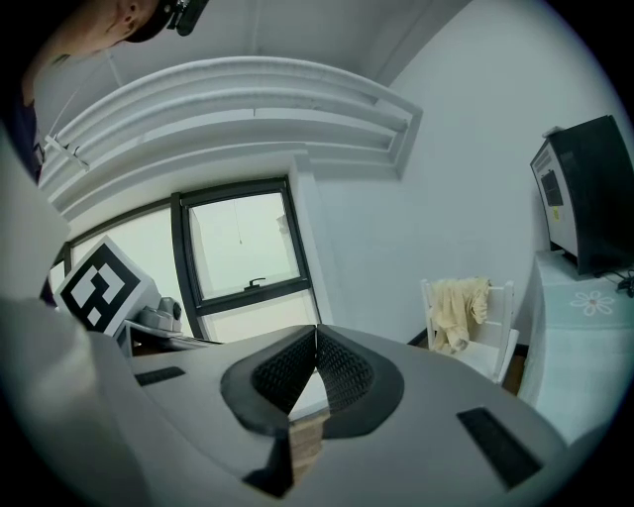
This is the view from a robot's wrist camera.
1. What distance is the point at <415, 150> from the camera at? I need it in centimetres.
About 102.7 cm.
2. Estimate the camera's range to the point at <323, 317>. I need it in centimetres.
About 103.5 cm.
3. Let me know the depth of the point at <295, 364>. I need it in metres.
About 0.080 m.
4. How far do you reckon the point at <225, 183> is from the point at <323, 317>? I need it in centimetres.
About 127.0 cm.
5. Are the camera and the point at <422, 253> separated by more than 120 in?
No.
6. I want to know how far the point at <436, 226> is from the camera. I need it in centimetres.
About 105.3 cm.
